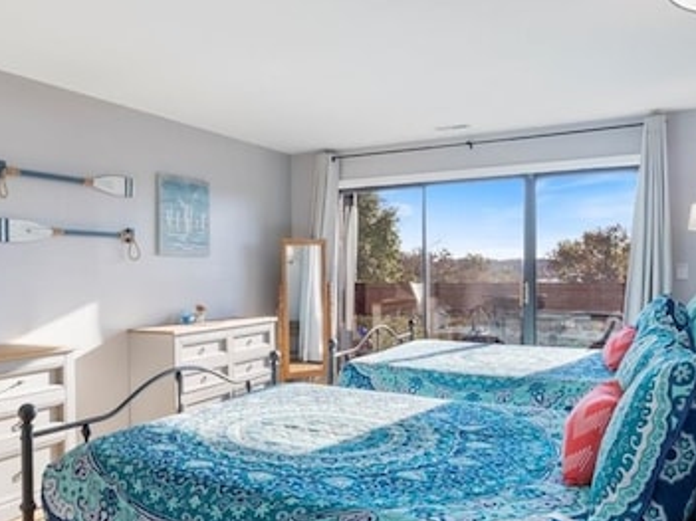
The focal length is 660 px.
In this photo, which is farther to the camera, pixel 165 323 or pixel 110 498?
pixel 165 323

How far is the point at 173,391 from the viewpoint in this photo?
175 inches

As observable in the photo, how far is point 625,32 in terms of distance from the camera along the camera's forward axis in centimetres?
349

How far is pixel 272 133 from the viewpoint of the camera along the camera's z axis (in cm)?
567

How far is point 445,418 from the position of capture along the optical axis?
2.64 metres

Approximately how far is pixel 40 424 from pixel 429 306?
3715 mm

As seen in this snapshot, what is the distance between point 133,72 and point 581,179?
3.68 metres

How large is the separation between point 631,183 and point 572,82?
151 centimetres

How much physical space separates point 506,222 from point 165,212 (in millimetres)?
2920

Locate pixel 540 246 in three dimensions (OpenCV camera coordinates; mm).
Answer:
(1593, -106, 5751)

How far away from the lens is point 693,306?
3747mm

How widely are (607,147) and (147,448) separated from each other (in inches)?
178

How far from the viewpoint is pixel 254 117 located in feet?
16.7

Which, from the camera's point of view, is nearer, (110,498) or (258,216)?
(110,498)

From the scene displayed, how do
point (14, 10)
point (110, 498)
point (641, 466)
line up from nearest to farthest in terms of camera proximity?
point (641, 466)
point (110, 498)
point (14, 10)

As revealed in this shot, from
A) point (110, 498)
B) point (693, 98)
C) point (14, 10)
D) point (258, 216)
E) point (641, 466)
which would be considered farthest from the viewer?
point (258, 216)

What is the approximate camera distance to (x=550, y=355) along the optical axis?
441 centimetres

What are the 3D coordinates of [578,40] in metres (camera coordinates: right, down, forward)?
(1.16, -1.12, 3.58)

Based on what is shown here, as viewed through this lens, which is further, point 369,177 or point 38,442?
point 369,177

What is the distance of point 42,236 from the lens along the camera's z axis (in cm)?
395

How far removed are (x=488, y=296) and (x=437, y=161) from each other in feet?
4.21

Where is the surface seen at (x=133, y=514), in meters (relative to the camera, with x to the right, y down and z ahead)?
(-0.65, 0.77, 1.88)

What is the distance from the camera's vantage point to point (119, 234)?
15.0 ft
